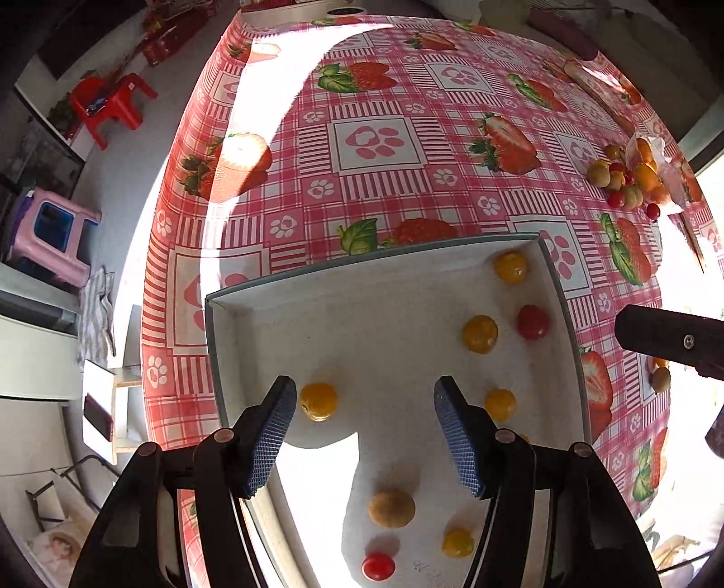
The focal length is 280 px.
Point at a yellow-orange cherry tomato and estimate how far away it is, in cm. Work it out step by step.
Location: (481, 329)
Opposite edges: (474, 352), (486, 315)
Apparent size = √((486 − 474)² + (352 − 315)²) = 39 px
Real size ≈ 2.3 cm
Distance = focal length × real size ÷ apparent size = 280 × 2.3 ÷ 39 = 16.5 cm
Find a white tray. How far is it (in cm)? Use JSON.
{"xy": [373, 325], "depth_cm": 16.8}
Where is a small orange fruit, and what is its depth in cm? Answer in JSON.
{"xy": [501, 400], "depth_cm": 14.5}
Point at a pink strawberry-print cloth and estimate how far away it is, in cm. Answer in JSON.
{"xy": [360, 145], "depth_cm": 20.4}
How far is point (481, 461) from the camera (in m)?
0.063
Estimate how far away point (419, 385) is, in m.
0.161
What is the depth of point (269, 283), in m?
0.142
